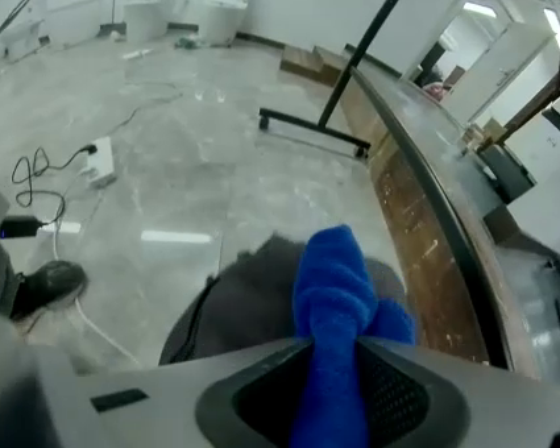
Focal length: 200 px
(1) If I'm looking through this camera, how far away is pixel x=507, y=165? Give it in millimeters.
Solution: approx. 700 mm
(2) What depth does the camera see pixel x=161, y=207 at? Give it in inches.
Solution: approx. 23 in
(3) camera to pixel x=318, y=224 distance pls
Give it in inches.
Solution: approx. 27 in
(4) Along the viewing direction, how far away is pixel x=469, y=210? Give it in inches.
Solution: approx. 19 in
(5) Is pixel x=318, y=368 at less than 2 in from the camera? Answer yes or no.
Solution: no
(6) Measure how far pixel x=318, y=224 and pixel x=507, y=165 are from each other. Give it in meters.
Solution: approx. 1.30 m
